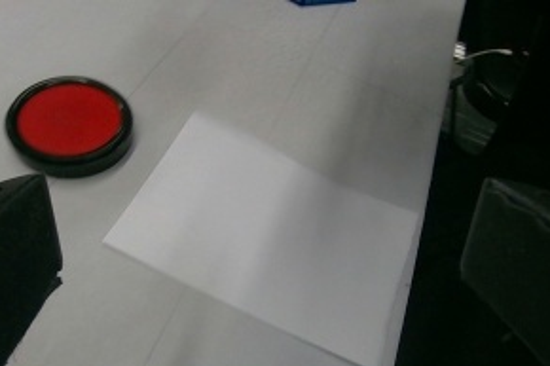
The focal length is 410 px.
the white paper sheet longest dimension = 15 cm.
